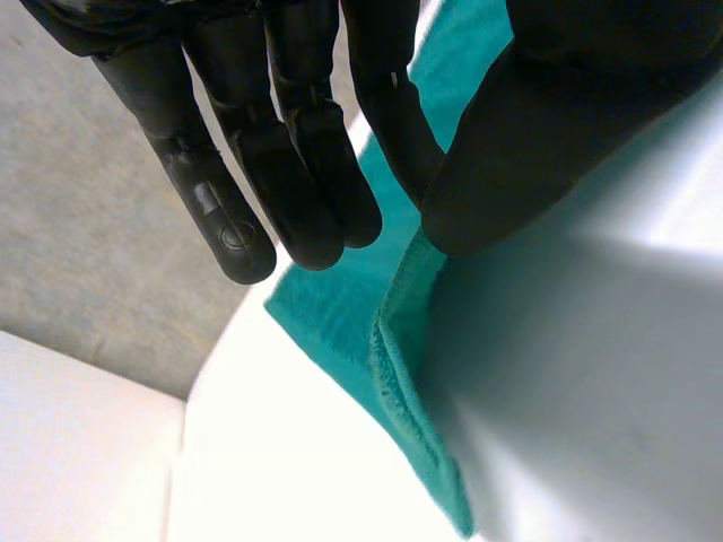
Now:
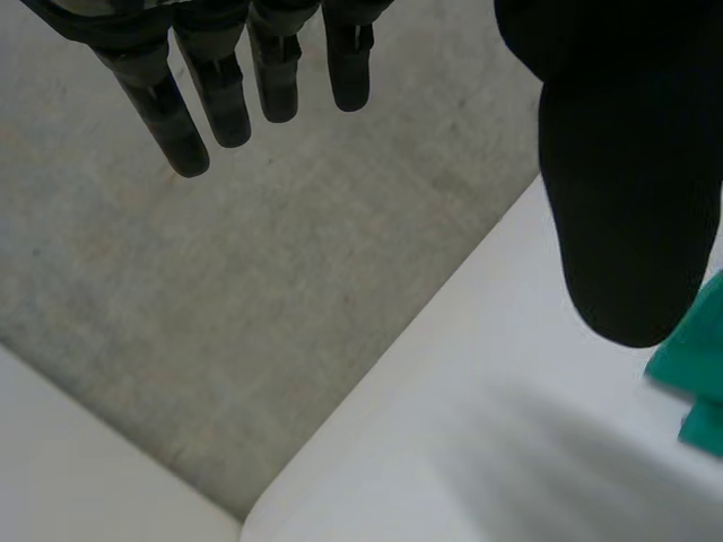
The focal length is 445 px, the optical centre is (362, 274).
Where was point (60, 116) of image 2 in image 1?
out of view
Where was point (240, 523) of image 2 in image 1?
[183, 401]
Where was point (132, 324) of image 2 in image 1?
[0, 216]
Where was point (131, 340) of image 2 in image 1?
[4, 234]
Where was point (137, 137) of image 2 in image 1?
out of view
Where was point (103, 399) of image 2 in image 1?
out of view
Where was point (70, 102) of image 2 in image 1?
out of view
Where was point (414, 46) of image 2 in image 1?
out of view
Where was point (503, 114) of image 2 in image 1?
out of view
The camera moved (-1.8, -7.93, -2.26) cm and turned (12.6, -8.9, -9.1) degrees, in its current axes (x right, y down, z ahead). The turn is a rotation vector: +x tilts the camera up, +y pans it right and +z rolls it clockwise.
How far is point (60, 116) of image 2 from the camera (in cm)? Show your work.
Same point in image 1: out of view, so can't triangulate
Estimated depth ≈ 59.7 cm
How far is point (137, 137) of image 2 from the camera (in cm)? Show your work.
Same point in image 1: out of view, so can't triangulate
Estimated depth ≈ 61.4 cm
